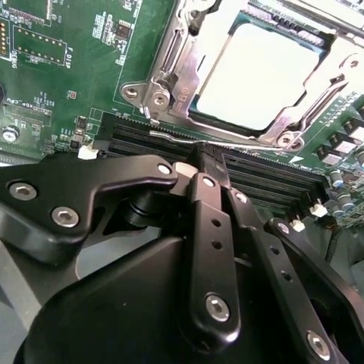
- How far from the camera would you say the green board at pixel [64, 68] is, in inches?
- 5.0 inches
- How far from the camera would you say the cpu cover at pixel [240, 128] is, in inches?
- 5.9 inches
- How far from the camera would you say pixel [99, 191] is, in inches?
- 3.4 inches
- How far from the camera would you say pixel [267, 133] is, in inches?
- 5.9 inches
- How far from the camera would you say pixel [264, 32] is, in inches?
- 4.3 inches
